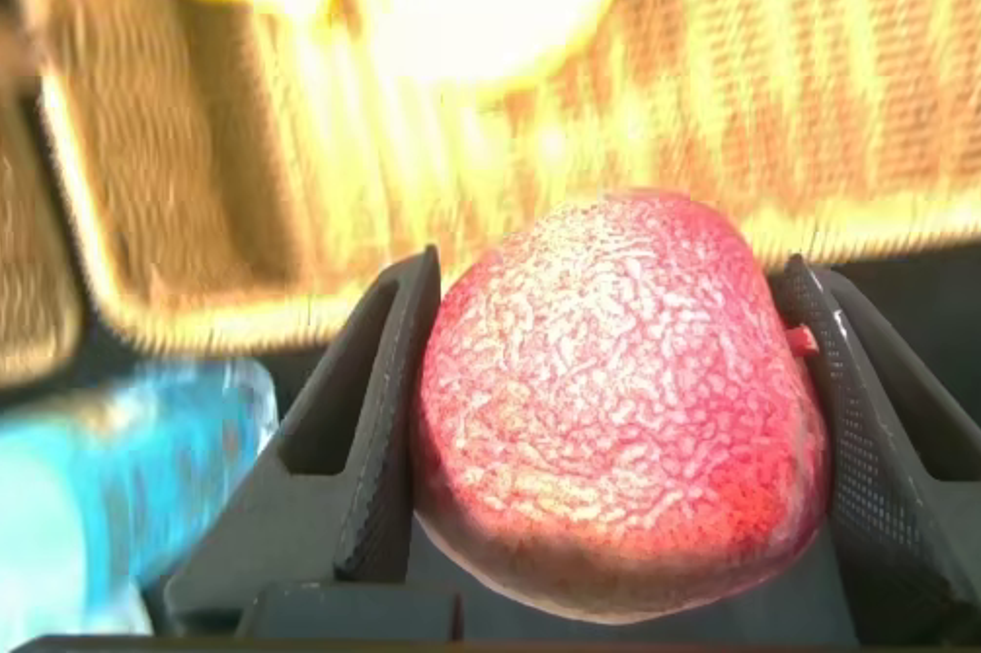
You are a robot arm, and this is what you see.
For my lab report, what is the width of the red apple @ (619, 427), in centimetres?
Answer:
6.1
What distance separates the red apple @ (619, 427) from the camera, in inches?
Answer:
3.4
